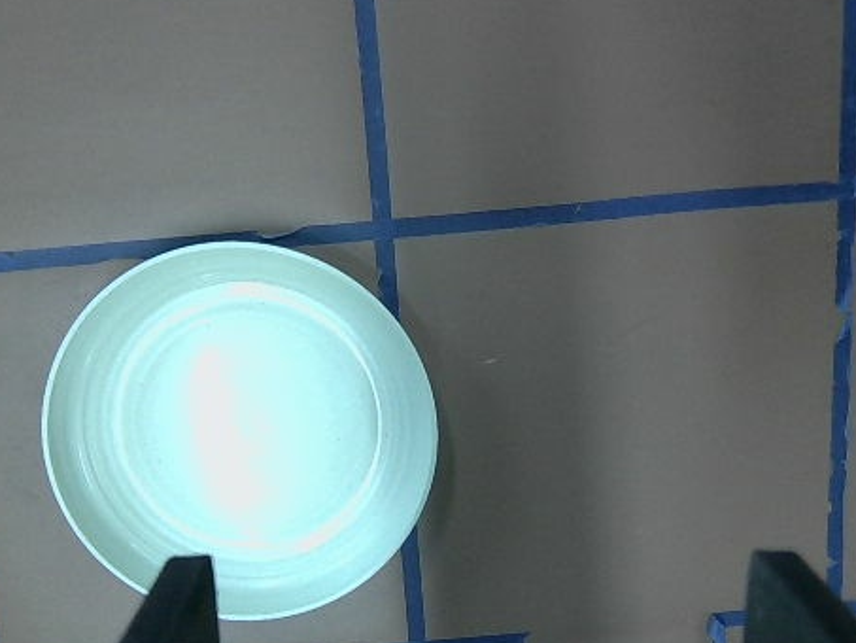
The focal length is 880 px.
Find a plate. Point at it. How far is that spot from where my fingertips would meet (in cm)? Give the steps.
Where the fingertips would meet: at (479, 576), depth ≈ 15.9 cm
Plate: at (239, 401), depth ≈ 46.3 cm
Forward = object depth - fingertip depth = 46.3 - 15.9 = 30.4 cm
Right of the fingertips ≈ -10.4 cm
Down from the fingertips ≈ -1.8 cm
Total distance = √(forward² + right² + down²) = √(30.4² + (-10.4)² + (-1.8)²) = 32.2 cm
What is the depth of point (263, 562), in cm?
47.9
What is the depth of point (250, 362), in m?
0.46
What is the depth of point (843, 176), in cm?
45.4
